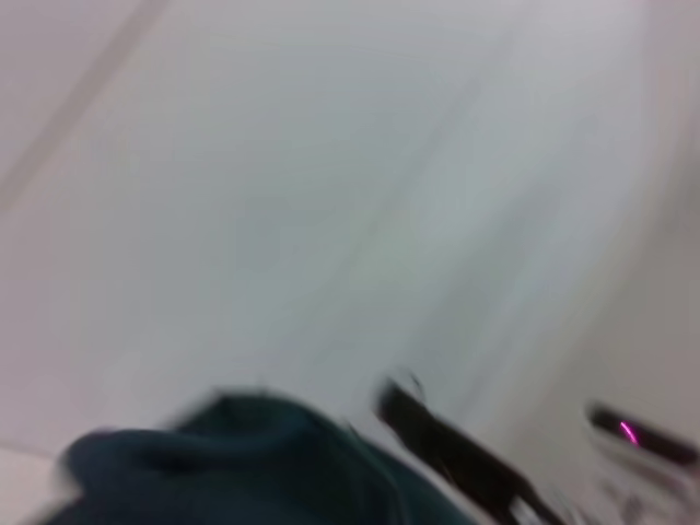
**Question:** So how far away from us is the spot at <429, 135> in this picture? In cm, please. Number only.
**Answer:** 76.0

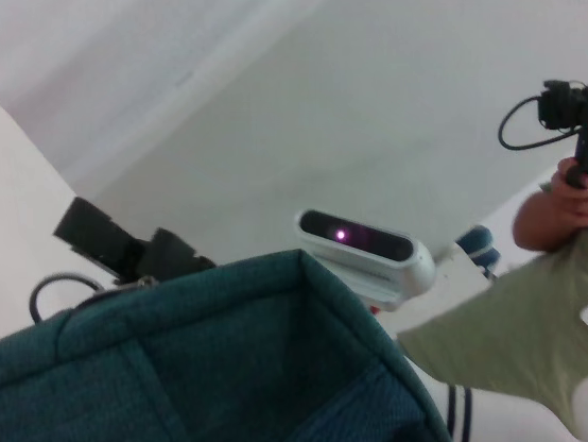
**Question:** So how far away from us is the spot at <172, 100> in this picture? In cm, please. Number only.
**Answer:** 124.4

